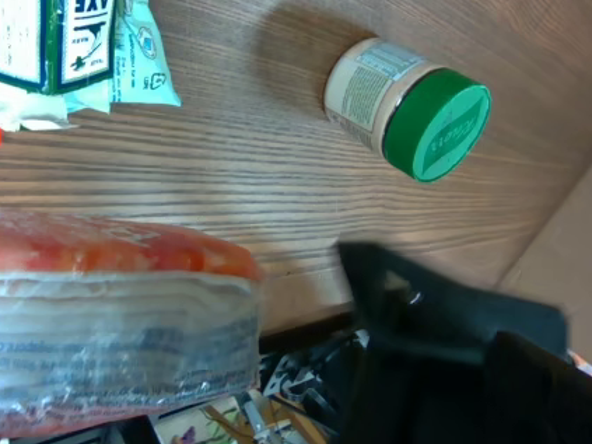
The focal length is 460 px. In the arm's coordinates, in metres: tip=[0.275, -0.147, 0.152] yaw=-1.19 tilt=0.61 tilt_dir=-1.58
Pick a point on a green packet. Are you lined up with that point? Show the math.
Green packet: at (69, 34)
Where the gripper would land, going straight down: (70, 102)
Gap right in the image: about 0.000 m
Gap up in the image: about 0.038 m
Image right, in the arm's axes = (cos(yaw), sin(yaw)) = (cos(-1.19), sin(-1.19)) = (0.372, -0.928)
Image up, in the arm's axes = (-sin(yaw), cos(yaw)) = (0.928, 0.372)
Move = gap right * image right + gap up * image up = 0.000 * (0.372, -0.928) + 0.038 * (0.928, 0.372) = (0.035, 0.014) m
Target = tip + move = (0.275, -0.147) + (0.035, 0.014) = (0.310, -0.133) m
Length of the move = sqrt(0.035^2 + 0.014^2) = 0.038 m
Lined up (within 0.02 m)? 0.038 >= 0.02, so no
